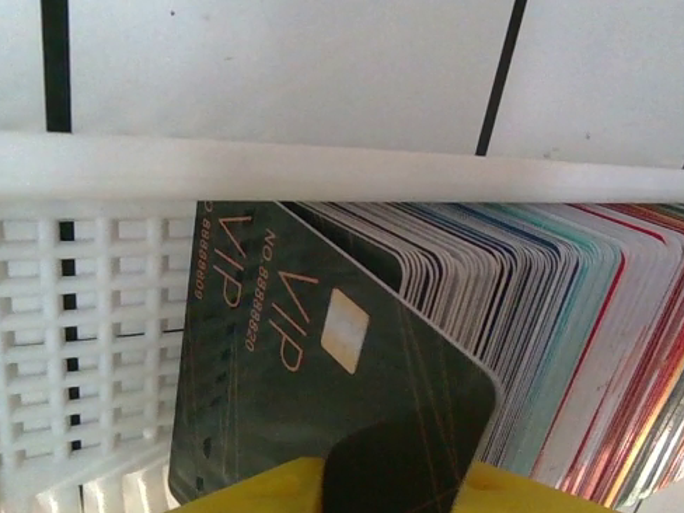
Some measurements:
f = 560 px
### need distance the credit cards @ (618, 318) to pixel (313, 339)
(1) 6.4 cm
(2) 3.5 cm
1

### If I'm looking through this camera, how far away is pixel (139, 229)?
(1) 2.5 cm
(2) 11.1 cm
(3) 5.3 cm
2

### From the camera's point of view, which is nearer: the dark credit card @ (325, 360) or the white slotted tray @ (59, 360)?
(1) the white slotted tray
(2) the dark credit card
2

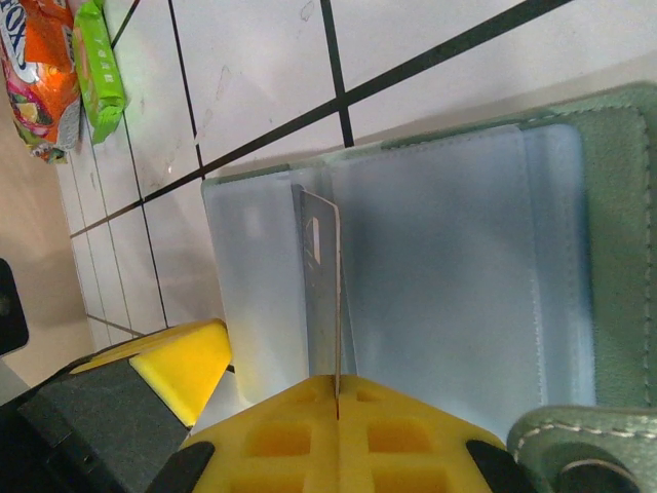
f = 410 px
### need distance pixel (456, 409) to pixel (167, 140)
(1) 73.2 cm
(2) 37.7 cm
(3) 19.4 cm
3

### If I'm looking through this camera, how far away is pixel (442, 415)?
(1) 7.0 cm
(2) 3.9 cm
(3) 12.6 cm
1

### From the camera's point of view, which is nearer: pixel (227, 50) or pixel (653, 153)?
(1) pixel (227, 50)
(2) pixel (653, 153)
2

